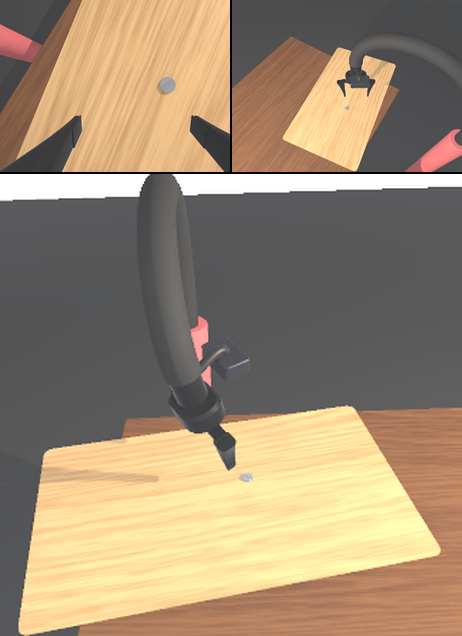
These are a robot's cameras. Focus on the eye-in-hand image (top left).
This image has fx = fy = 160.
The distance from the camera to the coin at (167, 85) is 7 inches.
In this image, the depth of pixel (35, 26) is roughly 42 inches.
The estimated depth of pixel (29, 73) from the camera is 8 inches.
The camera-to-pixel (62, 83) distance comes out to 7 inches.
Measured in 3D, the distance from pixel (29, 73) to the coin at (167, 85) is 7 inches.
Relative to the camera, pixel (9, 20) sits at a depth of 42 inches.
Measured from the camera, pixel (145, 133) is 7 inches away.
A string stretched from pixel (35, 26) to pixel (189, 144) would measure 46 inches.
